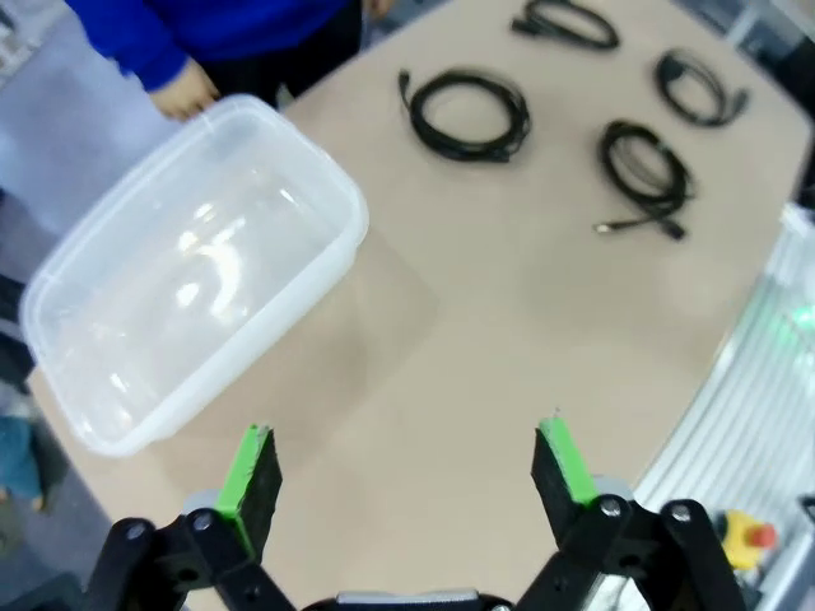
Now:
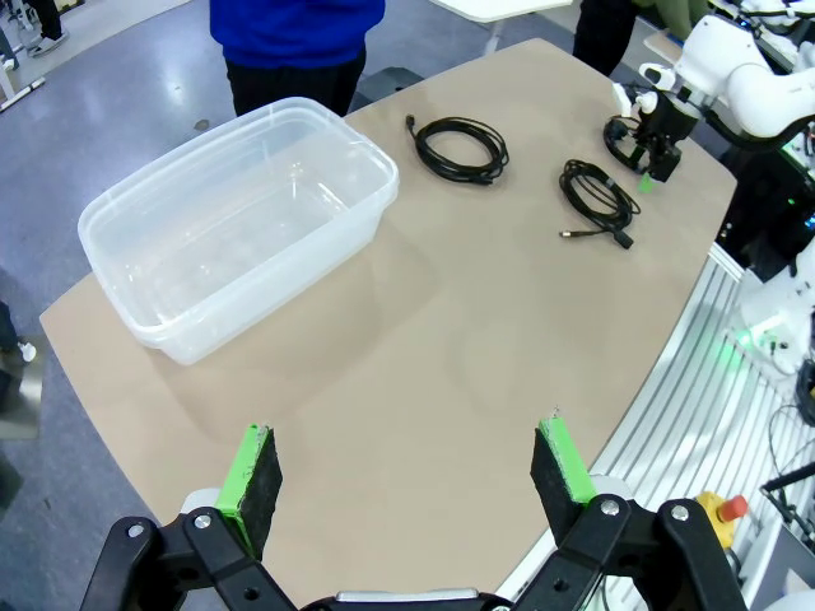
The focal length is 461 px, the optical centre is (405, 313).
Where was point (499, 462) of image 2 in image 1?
[501, 529]
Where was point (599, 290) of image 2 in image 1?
[639, 302]
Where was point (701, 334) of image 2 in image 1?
[757, 313]
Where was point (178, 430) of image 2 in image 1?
[169, 503]
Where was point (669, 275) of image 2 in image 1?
[726, 271]
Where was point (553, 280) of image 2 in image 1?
[582, 294]
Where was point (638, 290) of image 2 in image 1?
[687, 297]
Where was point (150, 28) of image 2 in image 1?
out of view
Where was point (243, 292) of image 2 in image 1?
[190, 396]
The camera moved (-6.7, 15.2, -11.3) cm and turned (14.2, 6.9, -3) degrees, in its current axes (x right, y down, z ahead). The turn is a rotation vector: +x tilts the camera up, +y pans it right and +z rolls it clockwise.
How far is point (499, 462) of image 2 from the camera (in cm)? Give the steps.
In image 1: (501, 529)
Lens distortion: too large to triangulate
Estimated depth ≈ 46.8 cm
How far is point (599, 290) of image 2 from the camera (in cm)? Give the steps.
In image 1: (639, 302)
Lens distortion: too large to triangulate
Estimated depth ≈ 60.3 cm
